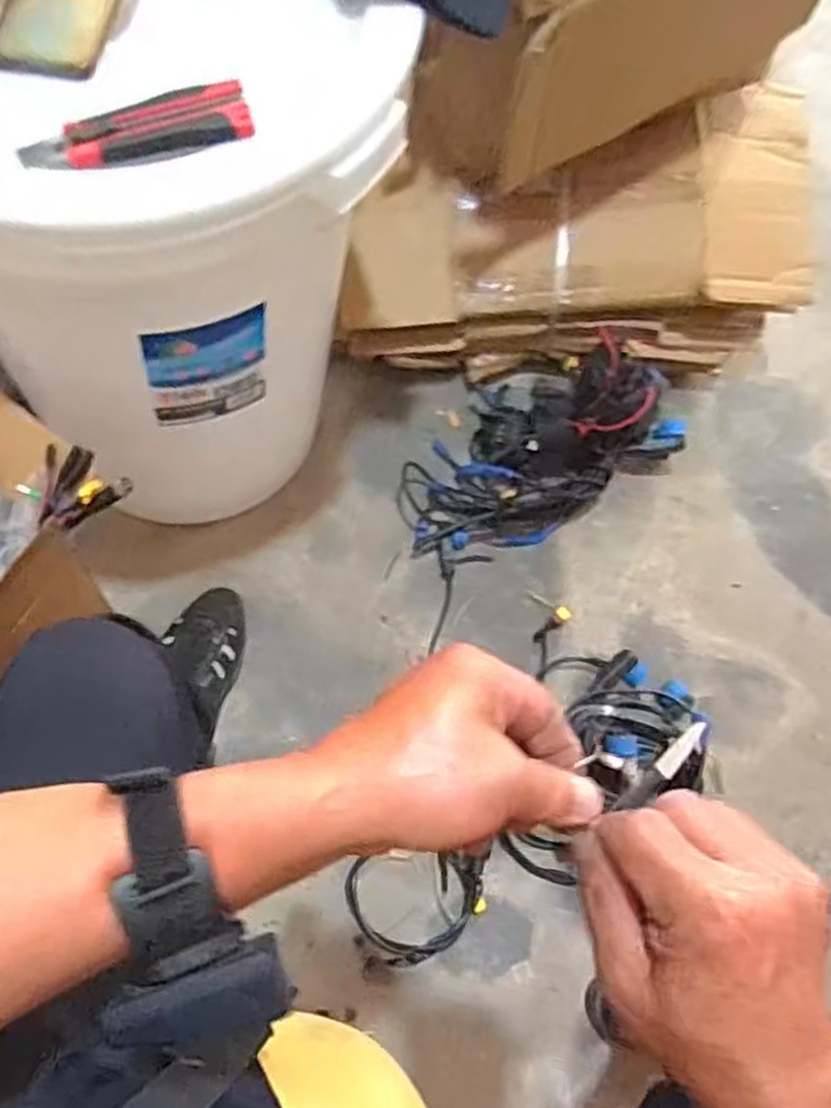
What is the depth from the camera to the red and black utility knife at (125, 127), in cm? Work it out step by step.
Edge pixels: (22, 165), (248, 105)
Actual size across the line of sight ~ 15.4 cm
Apparent size = sqrt((248 - 22)**2 + (165 - 105)**2) = 234 px
Focal length ~ 820 px
Distance = focal length * actual size / apparent size = 820 * 15.4 / 234 = 54.0 cm
